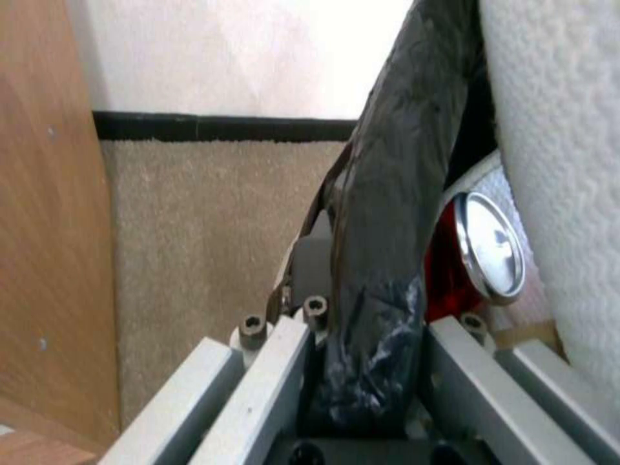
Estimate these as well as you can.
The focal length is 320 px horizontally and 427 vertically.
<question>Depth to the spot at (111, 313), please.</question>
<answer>The depth is 462 millimetres.</answer>
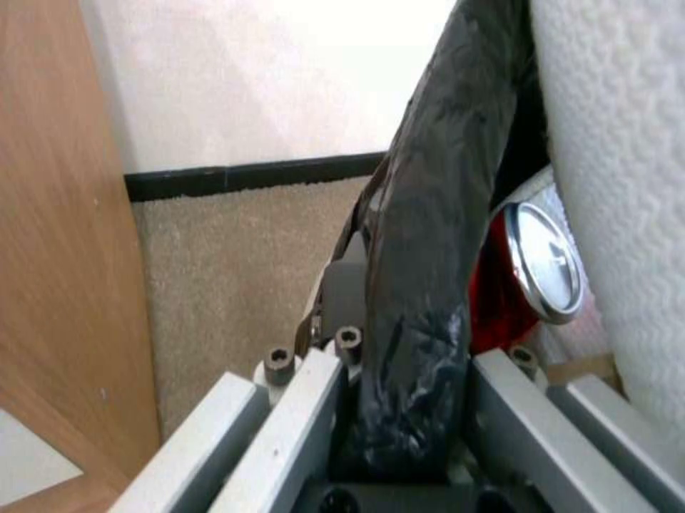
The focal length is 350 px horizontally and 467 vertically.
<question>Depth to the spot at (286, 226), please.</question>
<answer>The depth is 688 millimetres.</answer>
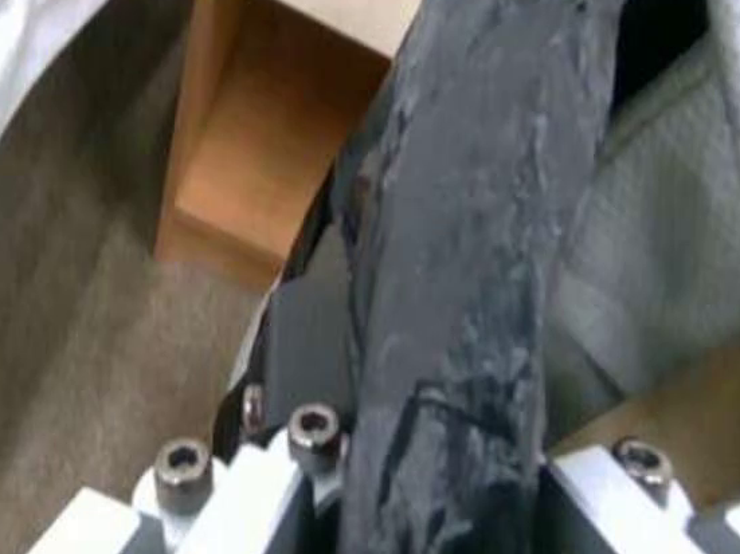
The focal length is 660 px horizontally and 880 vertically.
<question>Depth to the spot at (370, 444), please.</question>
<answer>The depth is 79 millimetres.</answer>
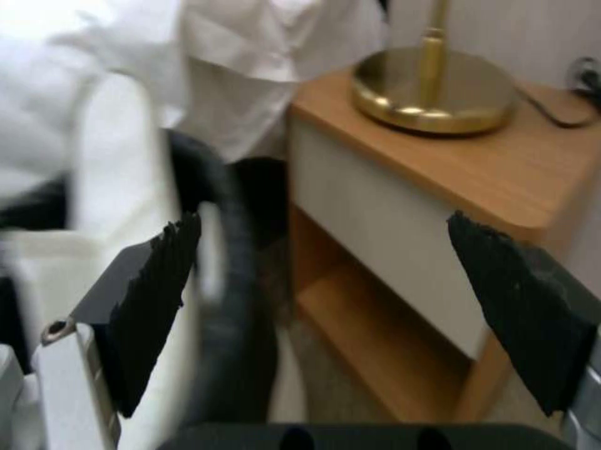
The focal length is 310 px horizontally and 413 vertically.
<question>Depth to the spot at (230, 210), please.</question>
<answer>The depth is 213 millimetres.</answer>
